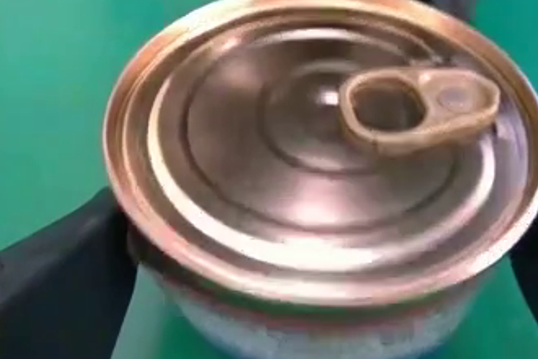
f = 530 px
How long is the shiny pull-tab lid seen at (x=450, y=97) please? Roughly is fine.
1 inch.
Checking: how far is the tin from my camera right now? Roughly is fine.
4 inches.
